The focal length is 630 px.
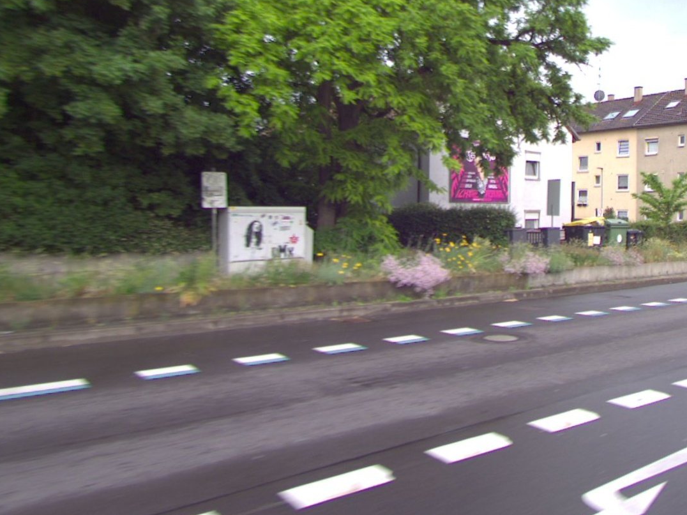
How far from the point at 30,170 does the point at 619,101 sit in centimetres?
5003

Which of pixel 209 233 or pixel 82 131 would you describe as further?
pixel 209 233

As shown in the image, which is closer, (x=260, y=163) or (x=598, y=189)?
(x=260, y=163)

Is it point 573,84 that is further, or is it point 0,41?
point 573,84

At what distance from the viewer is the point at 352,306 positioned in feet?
33.9

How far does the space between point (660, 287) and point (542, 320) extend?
6.14 meters

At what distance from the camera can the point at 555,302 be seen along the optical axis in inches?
453

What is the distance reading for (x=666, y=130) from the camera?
43.5 metres

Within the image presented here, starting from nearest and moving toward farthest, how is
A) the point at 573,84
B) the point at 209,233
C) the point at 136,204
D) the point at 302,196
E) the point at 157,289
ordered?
the point at 157,289 < the point at 136,204 < the point at 209,233 < the point at 573,84 < the point at 302,196

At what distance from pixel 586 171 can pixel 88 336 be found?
48583 mm

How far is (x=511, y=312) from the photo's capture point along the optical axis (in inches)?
413

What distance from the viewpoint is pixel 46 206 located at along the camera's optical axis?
12.5m

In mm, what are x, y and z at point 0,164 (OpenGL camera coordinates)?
(-6089, 1646, -12394)

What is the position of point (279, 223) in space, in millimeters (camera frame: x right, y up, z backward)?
(-1448, 786, -15361)

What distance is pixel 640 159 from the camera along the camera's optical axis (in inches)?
1797

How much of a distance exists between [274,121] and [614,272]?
877 centimetres

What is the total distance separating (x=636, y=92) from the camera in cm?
4912

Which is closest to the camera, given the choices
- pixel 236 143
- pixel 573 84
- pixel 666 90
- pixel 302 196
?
pixel 236 143

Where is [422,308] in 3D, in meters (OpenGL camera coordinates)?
(1.39, -0.85, -11.03)

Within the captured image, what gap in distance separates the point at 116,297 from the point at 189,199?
5.80 metres

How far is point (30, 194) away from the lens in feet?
40.4

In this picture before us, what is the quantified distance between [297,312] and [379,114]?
11590mm

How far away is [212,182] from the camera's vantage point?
14.3 m
